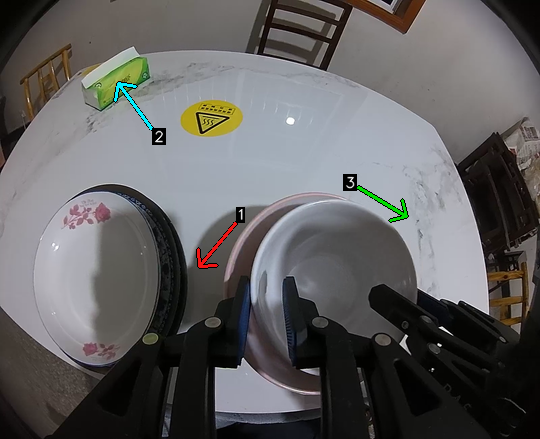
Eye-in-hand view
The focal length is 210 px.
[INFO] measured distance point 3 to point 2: 58 centimetres
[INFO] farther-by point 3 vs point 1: 9 centimetres
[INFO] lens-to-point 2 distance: 24 centimetres
